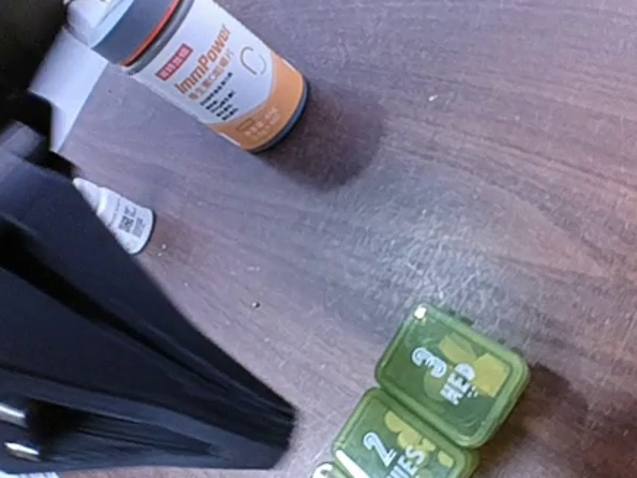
Operator: Is the list [the small white bottle seen at 129,219, the lid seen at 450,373] already sorted by image x from largest to smallest, with x growing rightward?
[A] yes [B] no
Robot: B
Operator: Suppose an object were set at the exact midpoint of the lid and the small white bottle seen at 129,219. Would it show up right of the lid in the image?
[A] no [B] yes
Robot: A
Operator: If this picture were rotated 90 degrees clockwise, which of the lid or the small white bottle seen at 129,219 would be further left?
[A] the lid [B] the small white bottle
Robot: A
Operator: Rejecting the object shown higher in the frame, which of the lid or the small white bottle seen at 129,219 would be chosen?
[A] the lid [B] the small white bottle
Robot: A
Operator: A robot reported the lid as the less distant object compared with the small white bottle seen at 129,219. Was that report accurate?
[A] yes [B] no
Robot: A
